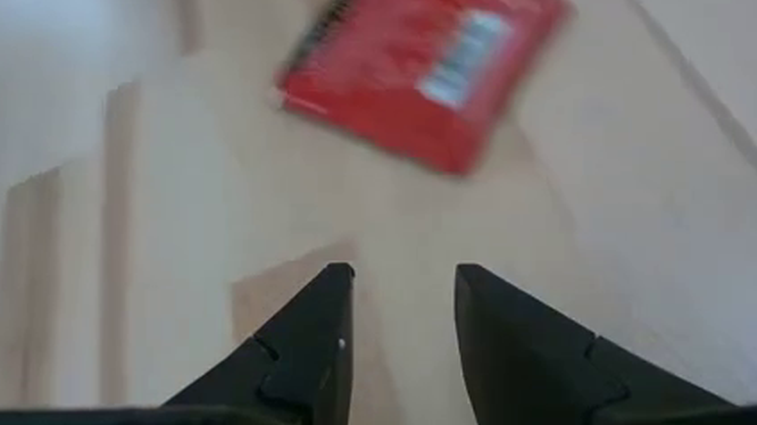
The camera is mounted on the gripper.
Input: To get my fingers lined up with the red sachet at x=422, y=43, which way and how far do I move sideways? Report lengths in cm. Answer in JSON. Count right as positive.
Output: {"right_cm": 1.1}
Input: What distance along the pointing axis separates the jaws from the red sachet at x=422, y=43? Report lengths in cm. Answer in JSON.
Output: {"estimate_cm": 8.0}
